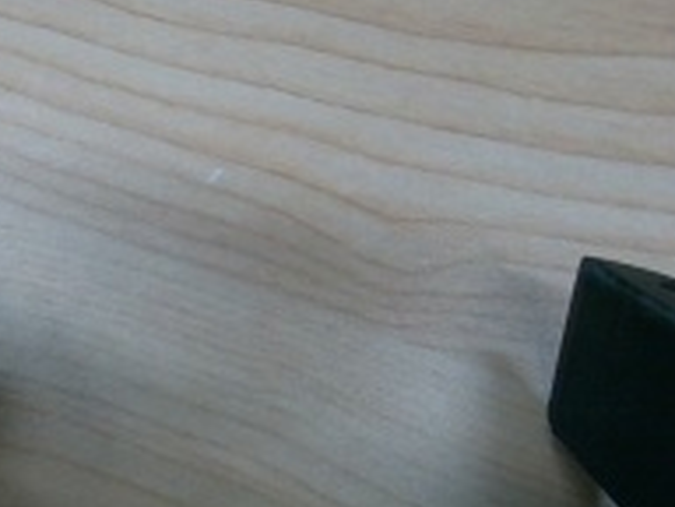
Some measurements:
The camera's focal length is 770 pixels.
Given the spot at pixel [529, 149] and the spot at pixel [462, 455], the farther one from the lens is the spot at pixel [529, 149].
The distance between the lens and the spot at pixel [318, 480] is 9.8 cm.
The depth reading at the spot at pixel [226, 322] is 10.6 cm.
